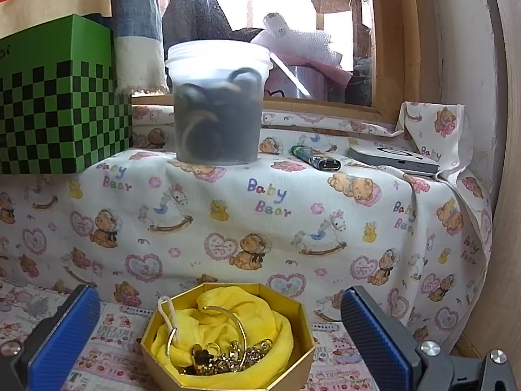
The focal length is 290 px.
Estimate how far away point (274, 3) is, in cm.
56.6
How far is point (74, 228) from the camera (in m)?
0.249
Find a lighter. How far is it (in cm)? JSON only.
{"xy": [320, 160], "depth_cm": 23.1}
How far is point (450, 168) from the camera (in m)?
0.220
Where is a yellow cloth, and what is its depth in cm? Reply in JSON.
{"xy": [201, 326], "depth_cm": 22.5}
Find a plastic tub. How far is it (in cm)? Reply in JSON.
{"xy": [219, 78], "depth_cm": 21.2}
